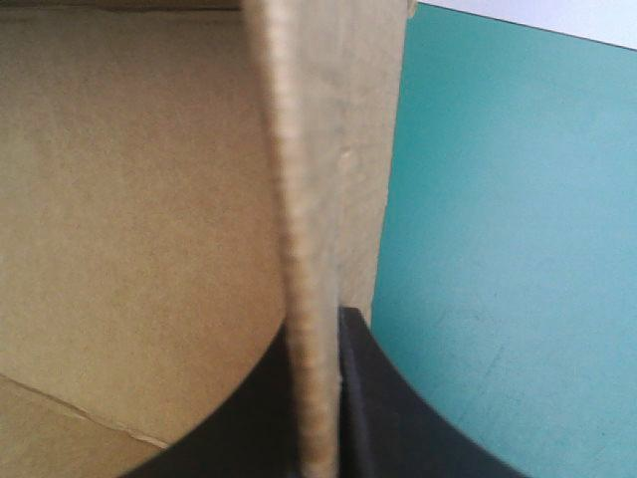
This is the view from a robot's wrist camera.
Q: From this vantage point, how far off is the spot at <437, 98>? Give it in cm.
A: The spot at <437, 98> sits about 44.7 centimeters away.
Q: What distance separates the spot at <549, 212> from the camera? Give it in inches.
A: I'd estimate 15.3 inches.
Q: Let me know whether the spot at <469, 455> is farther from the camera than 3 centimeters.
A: Yes.
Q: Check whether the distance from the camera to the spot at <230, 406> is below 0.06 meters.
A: No.
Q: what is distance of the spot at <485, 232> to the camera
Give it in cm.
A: Close to 39.5 centimeters.
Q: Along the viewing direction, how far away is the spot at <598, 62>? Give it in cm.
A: Estimated at 42.0 centimeters.
